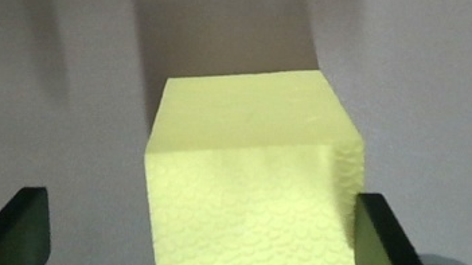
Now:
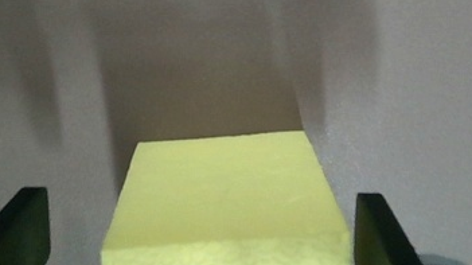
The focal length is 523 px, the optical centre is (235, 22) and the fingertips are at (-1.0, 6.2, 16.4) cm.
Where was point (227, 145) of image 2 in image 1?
[250, 80]
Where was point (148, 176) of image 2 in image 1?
[181, 102]
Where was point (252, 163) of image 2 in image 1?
[272, 94]
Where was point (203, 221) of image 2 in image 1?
[233, 133]
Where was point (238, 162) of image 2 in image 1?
[260, 93]
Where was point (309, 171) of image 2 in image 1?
[326, 99]
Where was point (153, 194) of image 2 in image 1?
[188, 114]
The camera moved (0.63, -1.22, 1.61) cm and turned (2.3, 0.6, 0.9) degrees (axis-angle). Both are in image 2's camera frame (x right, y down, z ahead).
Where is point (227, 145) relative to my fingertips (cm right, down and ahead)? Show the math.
Same point in image 1: (250, 80)
Lens distortion: small
Without the rotation = (250, 80) rotated by (-2.3, -0.6, -0.9) degrees = (246, 101)
Disparity in y = 101 − 145 = -44 px
Pixels from centre = 101 − 22 = 79 px
Depth = (focal length × move down − pixels from centre × move ahead) / disparity = (523 × (-1.22) − 79 × 1.61) / (-44) = (-638.06 − 127.19) / (-44) = -765.25 / (-44) = 17.4 cm
Right of the camera = (x − centre x) × depth / focal length = (227 − 235) × 17.4 / 523 = -0.3 cm
Down from the camera = (y − centre y) × depth / focal length = (145 − 22) × 17.4 / 523 = 4.1 cm
Offset = (right, down, depth) − fingertips = (-0.3, 4.1, 17.4) − (-1.0, 6.2, 16.4) = (0.7, -2.1, 1.0) cm
Is that point where the fingertips would close? no
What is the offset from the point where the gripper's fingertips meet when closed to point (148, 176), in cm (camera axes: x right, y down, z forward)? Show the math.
Same point in image 1: (181, 102)
Lens distortion: small
Without the rotation = (181, 102) rotated by (-2.3, -0.6, -0.9) degrees = (176, 125)
Disparity in y = 125 − 176 = -51 px
Pixels from centre = 125 − 22 = 103 px
Depth = (focal length × move down − pixels from centre × move ahead) / disparity = (523 × (-1.22) − 103 × 1.61) / (-51) = (-638.06 − 165.83) / (-51) = -803.89 / (-51) = 15.8 cm
Right of the camera = (x − centre x) × depth / focal length = (148 − 235) × 15.8 / 523 = -2.6 cm
Down from the camera = (y − centre y) × depth / focal length = (176 − 22) × 15.8 / 523 = 4.7 cm
Offset = (right, down, depth) − fingertips = (-2.6, 4.7, 15.8) − (-1.0, 6.2, 16.4) = (-1.6, -1.5, -0.6) cm
Is that point where the fingertips would close? maybe
